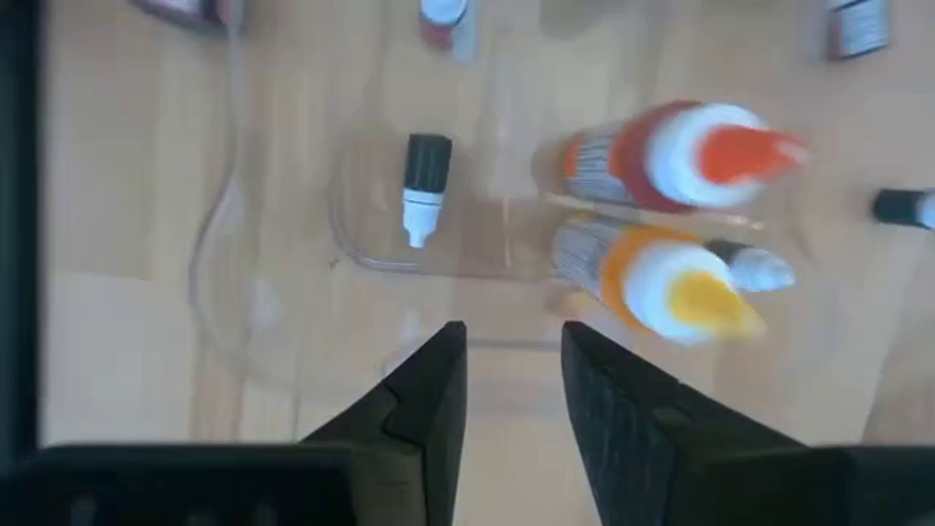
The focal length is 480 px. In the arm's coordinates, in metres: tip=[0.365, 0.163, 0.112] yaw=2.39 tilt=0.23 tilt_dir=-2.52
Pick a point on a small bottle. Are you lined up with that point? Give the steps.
Small bottle: at (430, 146)
Where the gripper would land: (478, 266)
Error right in the image: about -0.023 m
Error up in the image: about 0.054 m
Image right, in the arm's axes = (cos(yaw), sin(yaw)) = (cos(2.39), sin(2.39)) = (-0.731, 0.683)
Image up, in the arm's axes = (-sin(yaw), cos(yaw)) = (-0.683, -0.731)
Move = error right * image right + error up * image up = -0.023 * (-0.731, 0.683) + 0.054 * (-0.683, -0.731) = (-0.020, -0.055) m
New position = tip + move = (0.365, 0.163) + (-0.020, -0.055) = (0.345, 0.108) m
Length of the move = sqrt((-0.020)^2 + (-0.055)^2) = 0.059 m
Lined up (within 0.02 m)? 0.059 >= 0.02, so no
